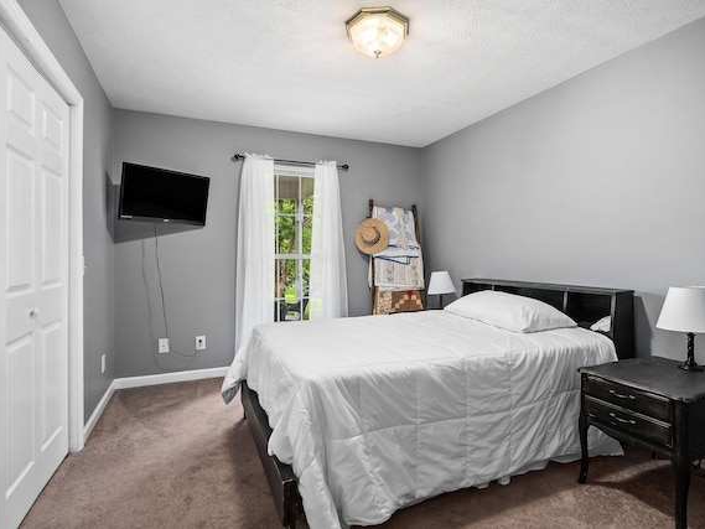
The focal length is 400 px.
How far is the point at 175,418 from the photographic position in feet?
9.80

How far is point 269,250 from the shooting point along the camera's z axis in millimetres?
4076

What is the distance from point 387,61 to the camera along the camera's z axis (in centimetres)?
275

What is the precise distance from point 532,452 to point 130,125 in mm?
4057

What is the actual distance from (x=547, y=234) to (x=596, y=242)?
0.43 metres

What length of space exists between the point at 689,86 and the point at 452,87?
1501mm

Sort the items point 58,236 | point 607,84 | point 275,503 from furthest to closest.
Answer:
1. point 607,84
2. point 58,236
3. point 275,503

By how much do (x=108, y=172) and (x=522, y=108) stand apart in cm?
356

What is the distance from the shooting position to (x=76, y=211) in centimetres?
244

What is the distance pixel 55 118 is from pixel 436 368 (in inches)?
96.0

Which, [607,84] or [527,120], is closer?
[607,84]

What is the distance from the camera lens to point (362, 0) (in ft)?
6.83

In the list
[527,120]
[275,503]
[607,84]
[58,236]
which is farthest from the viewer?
[527,120]

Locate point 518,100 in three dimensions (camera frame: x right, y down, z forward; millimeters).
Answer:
(1427, -1402, 3378)

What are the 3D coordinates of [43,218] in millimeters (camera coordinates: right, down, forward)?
(-1563, -233, 2058)

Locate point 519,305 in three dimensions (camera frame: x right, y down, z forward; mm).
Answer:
(1142, 278, 2684)

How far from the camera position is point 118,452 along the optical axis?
246 cm

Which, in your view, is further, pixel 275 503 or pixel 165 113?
pixel 165 113

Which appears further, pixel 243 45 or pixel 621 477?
pixel 243 45

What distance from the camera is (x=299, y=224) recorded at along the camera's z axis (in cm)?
435

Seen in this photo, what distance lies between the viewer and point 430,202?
4694 mm

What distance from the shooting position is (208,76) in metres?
2.99

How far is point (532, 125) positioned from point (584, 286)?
1.41 meters
